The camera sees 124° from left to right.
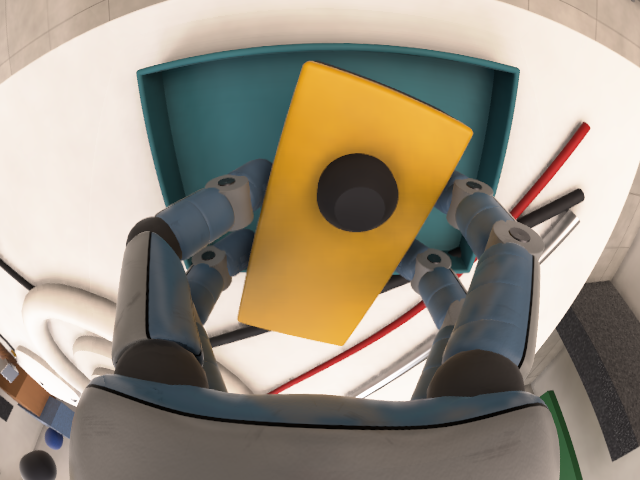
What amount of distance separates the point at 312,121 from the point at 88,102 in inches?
7.85

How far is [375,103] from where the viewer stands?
3.34 inches

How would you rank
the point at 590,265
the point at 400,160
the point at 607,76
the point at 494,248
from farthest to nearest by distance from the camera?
the point at 590,265 > the point at 607,76 > the point at 400,160 > the point at 494,248

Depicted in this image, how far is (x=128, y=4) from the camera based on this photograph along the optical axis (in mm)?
606

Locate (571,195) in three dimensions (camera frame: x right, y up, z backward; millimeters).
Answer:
(211, 37, -182)

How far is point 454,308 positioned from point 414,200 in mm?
43

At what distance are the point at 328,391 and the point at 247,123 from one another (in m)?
0.36

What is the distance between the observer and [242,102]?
164 mm

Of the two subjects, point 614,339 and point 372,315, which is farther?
point 614,339

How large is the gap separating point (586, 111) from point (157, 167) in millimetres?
315

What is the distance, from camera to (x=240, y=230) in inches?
5.56

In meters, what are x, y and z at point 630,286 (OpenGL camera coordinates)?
(1.887, -0.283, -1.058)

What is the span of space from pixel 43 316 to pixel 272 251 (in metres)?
0.41

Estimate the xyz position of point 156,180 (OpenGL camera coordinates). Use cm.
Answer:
(-12.5, 4.6, -19.9)

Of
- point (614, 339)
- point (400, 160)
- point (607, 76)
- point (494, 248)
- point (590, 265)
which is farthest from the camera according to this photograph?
point (614, 339)

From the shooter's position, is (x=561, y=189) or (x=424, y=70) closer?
(x=424, y=70)

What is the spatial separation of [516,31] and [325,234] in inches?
7.12

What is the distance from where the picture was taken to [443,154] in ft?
0.31

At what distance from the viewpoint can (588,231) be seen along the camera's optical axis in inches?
8.20

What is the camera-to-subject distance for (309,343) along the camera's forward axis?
1.004 ft

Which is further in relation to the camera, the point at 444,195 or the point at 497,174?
the point at 497,174

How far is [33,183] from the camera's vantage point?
19.7 centimetres

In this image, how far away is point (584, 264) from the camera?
232 millimetres
